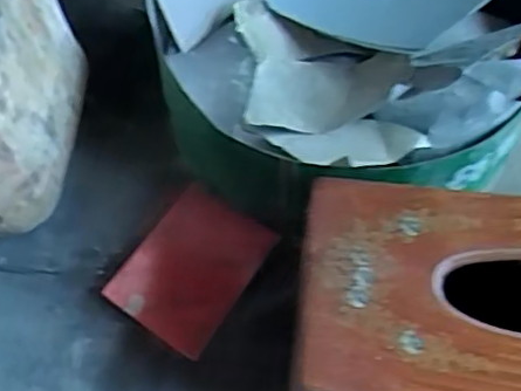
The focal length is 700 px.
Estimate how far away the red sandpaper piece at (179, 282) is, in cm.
47.4
